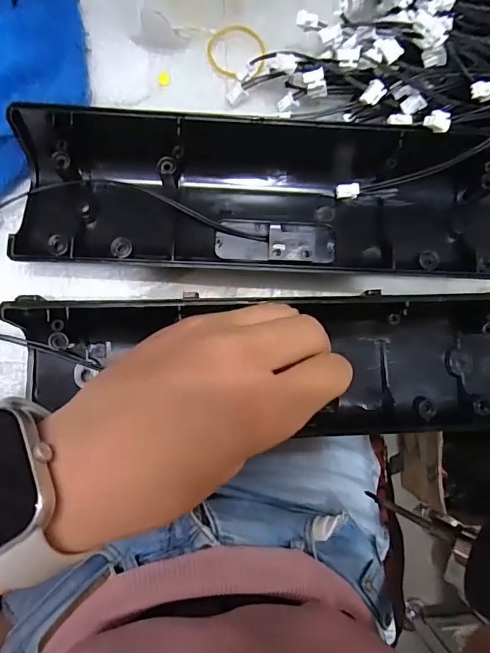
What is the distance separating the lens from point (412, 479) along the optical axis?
982mm

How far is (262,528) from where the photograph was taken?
36.3cm

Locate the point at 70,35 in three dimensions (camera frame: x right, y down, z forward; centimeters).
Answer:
(-8.7, -14.6, 22.5)

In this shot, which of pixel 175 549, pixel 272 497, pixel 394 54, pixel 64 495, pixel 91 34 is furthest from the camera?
pixel 272 497

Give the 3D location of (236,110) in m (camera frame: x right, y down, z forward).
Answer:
(-0.004, -0.115, 0.239)

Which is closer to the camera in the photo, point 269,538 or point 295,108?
point 295,108

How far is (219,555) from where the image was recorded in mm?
325

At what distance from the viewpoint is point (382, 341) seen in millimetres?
235

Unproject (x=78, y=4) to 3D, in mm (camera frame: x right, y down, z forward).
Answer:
(-84, -162, 225)

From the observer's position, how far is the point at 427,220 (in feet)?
0.769

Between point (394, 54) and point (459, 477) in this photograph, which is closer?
point (394, 54)

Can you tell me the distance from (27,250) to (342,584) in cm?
30.8

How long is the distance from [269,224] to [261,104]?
2.65 inches

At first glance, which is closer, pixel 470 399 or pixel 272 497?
pixel 470 399

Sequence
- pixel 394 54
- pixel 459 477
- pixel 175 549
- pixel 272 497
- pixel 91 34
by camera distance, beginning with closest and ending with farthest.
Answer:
pixel 394 54
pixel 91 34
pixel 175 549
pixel 272 497
pixel 459 477

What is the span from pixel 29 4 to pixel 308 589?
15.54 inches

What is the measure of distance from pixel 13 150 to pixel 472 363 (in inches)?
10.05

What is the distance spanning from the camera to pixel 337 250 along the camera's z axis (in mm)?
228

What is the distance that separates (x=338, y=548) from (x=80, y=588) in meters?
0.205

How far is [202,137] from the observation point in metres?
0.240

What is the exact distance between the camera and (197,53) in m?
0.239

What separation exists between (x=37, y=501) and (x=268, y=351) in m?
0.088

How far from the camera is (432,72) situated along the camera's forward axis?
0.210m
